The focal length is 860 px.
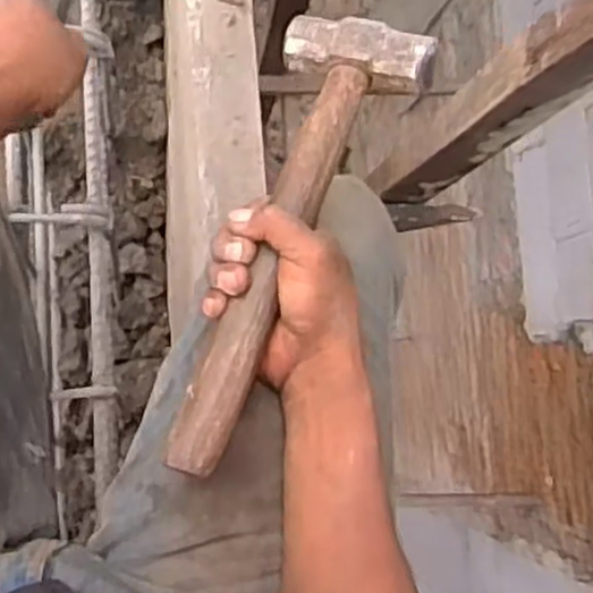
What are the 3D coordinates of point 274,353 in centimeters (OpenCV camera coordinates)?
(-1.3, 3.3, 50.5)

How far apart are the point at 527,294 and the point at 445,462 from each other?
3.007ft

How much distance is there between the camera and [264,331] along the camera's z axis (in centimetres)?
50.0

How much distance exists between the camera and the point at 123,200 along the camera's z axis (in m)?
0.911

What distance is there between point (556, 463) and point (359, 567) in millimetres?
1745

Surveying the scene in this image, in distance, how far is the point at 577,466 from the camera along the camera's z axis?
1.975m

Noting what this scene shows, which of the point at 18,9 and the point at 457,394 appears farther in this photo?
the point at 457,394

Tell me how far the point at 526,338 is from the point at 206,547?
186.6 centimetres

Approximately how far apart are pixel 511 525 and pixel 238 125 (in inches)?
74.97

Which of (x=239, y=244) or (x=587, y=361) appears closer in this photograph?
(x=239, y=244)

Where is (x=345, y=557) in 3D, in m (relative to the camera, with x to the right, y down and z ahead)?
(0.027, 0.142, 0.471)

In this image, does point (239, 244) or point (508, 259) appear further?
point (508, 259)

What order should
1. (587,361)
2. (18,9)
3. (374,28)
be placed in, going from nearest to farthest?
1. (18,9)
2. (374,28)
3. (587,361)

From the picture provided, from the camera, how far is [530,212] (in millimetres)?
2166

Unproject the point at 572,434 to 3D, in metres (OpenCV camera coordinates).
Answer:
(0.637, 0.320, 1.995)

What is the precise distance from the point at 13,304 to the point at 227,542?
23.1 cm

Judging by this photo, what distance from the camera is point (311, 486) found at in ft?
1.600

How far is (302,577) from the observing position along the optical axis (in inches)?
18.85

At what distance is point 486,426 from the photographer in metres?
2.531

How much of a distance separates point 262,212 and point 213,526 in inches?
7.40

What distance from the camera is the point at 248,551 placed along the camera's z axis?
1.661 feet

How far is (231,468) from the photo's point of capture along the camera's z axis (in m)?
0.525

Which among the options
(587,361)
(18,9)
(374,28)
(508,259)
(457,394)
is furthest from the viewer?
(457,394)
